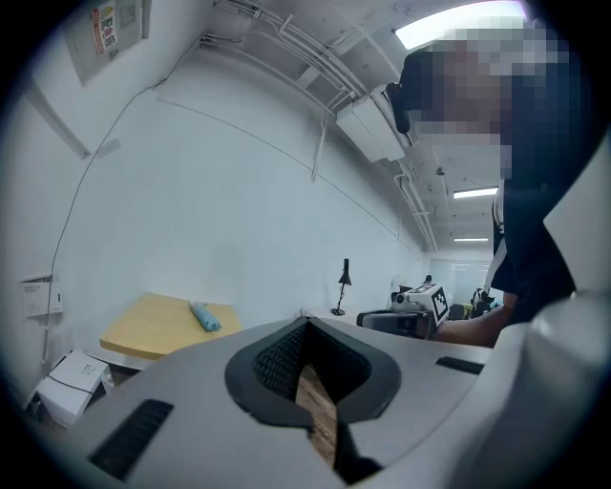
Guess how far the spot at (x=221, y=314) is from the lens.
About 77.2 cm from the camera.
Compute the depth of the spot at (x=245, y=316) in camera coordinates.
101.5 cm.
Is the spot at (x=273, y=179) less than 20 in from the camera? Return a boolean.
false
